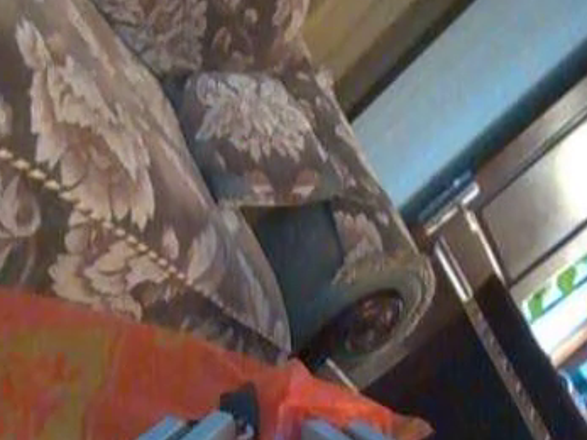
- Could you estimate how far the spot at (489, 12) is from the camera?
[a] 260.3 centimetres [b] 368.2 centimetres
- a
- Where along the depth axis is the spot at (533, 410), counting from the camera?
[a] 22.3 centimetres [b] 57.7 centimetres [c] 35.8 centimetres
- b
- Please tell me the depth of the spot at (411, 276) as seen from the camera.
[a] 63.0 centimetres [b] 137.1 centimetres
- b
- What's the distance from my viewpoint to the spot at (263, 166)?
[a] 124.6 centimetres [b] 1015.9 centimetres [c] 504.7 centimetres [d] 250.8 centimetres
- a
